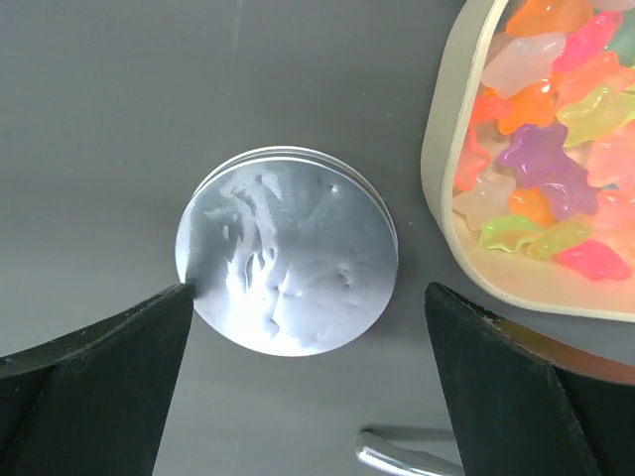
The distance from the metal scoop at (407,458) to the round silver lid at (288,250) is 12.6 centimetres.
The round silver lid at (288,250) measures 8.2 centimetres across.
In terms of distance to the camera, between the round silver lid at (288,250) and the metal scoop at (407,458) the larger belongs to the metal scoop.
